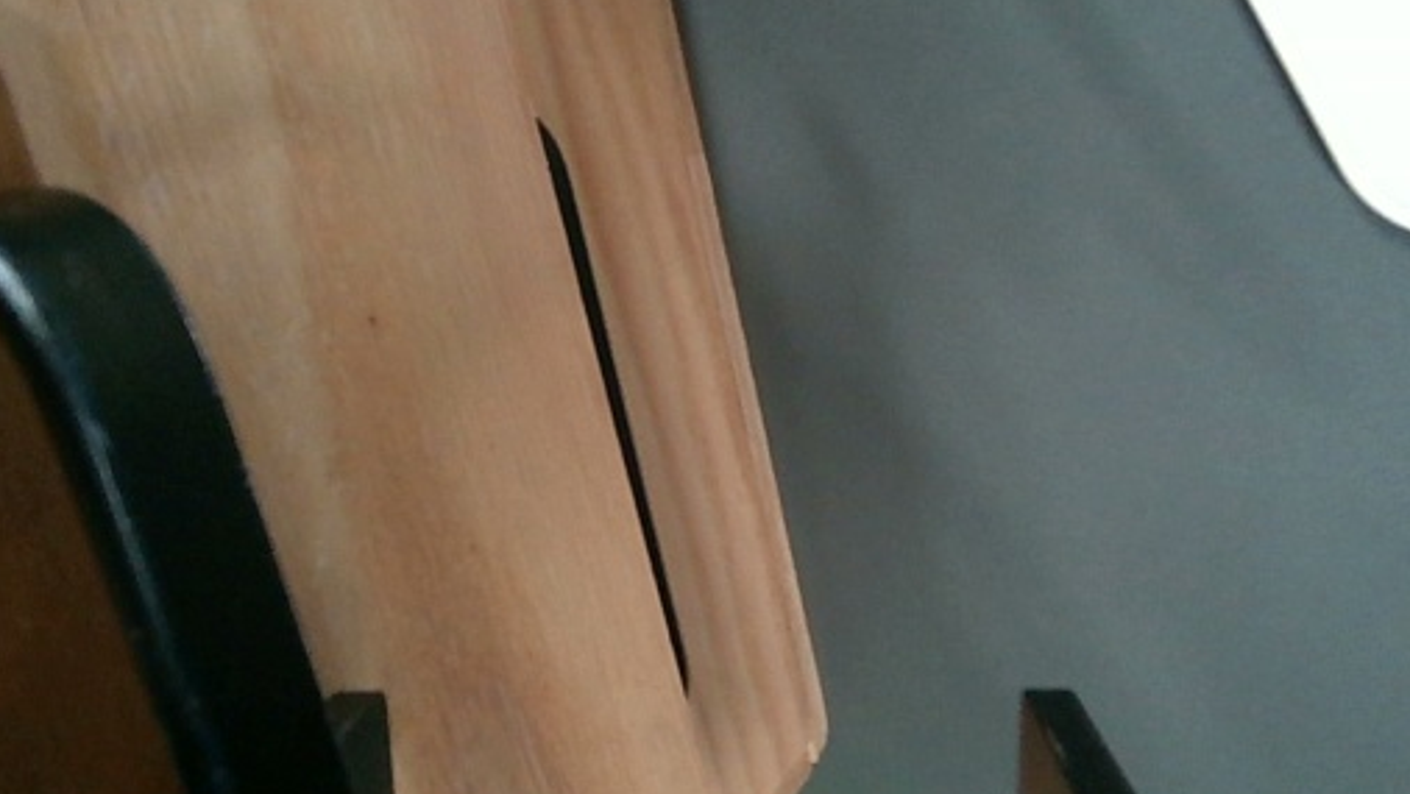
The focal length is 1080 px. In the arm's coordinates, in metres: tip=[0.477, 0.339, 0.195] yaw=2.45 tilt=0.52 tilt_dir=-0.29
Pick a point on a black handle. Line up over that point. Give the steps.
Black handle: pixel (135, 480)
Spot straight below the gripper: (692, 709)
Gap right in the image ~ -0.016 m
Gap up in the image ~ 0.059 m
Image right, in the arm's axes = (cos(yaw), sin(yaw)) = (cos(2.45), sin(2.45)) = (-0.770, 0.638)
Image up, in the arm's axes = (-sin(yaw), cos(yaw)) = (-0.638, -0.770)
Move = gap right * image right + gap up * image up = -0.016 * (-0.770, 0.638) + 0.059 * (-0.638, -0.770) = (-0.025, -0.056) m
Target = tip + move = (0.477, 0.339) + (-0.025, -0.056) = (0.452, 0.283) m
Length of the move = sqrt((-0.025)**2 + (-0.056)**2) = 0.061 m
Lined up before moving (within 0.02 m)? 0.061 >= 0.02, so no
